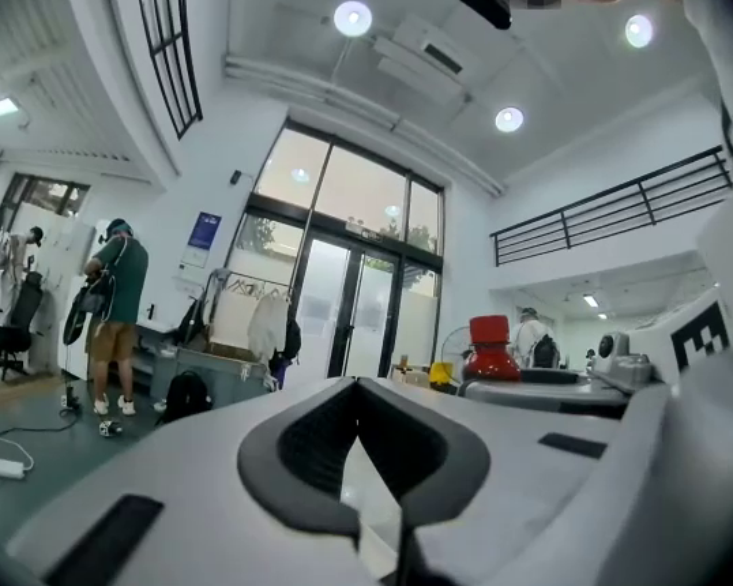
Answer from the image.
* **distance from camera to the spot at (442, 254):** 3.9 m.
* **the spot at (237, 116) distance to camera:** 2.2 m.
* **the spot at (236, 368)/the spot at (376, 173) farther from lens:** The spot at (376, 173).
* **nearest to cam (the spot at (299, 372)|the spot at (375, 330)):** The spot at (299, 372).
